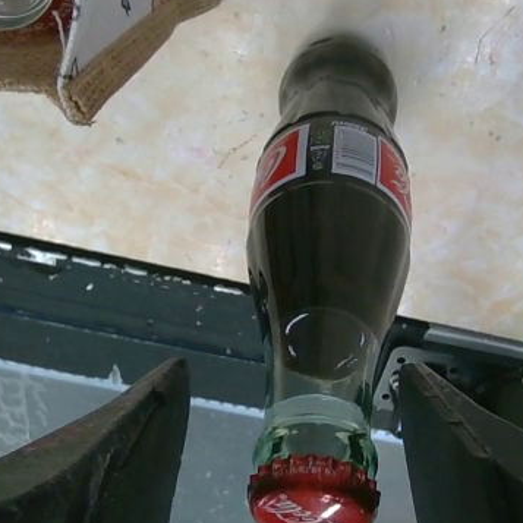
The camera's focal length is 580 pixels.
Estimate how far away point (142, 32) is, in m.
0.210
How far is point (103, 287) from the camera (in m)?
0.403
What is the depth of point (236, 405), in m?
0.468
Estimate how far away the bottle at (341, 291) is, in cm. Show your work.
Actual span ≈ 4.4 cm
Edge pixels: (252, 288), (400, 294)
Apparent span = √((400 - 252)² + (294 - 288)²) = 148 px
Distance from the camera = focal length × actual span / apparent span = 580 × 4.4 / 148 = 17.2 cm
